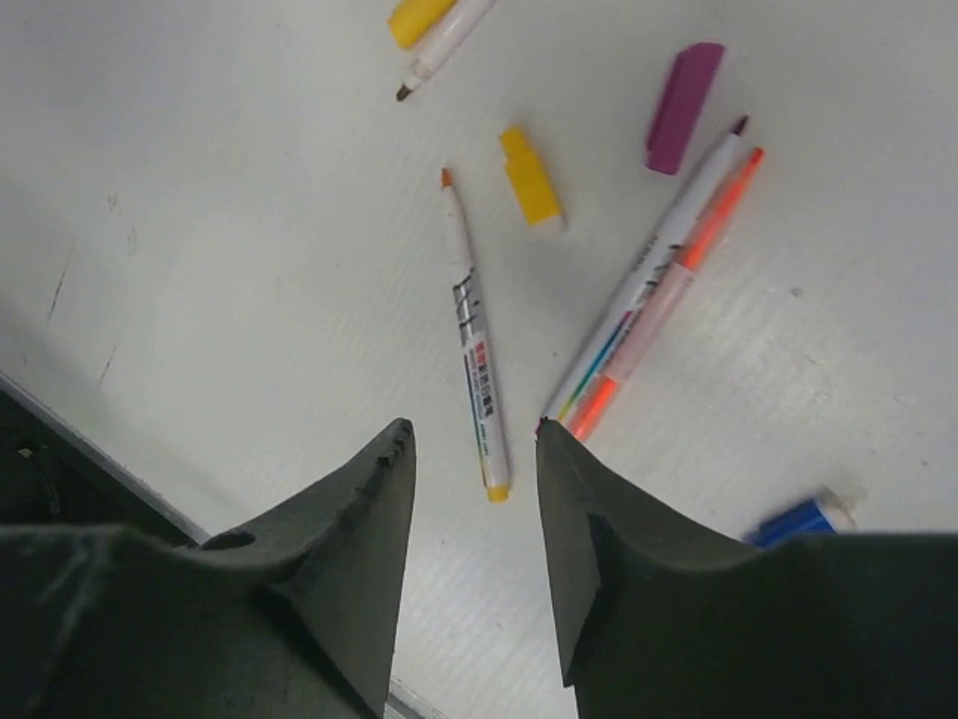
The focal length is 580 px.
> I'm aiming for the yellow pen cap at x=541, y=205: left or right from here? Answer in a sentence.
The lateral correction needed for the yellow pen cap at x=541, y=205 is to the right.
> What's the fingertip-to-target distance if the target is the purple cap at x=696, y=63 (millimeters)? Reply in plain English.
Distance from the fingertips to the purple cap at x=696, y=63: 141 millimetres.
> Check whether the white pen at x=470, y=313 sits less than 200 millimetres away from the jaw tips. (Y/N)
Y
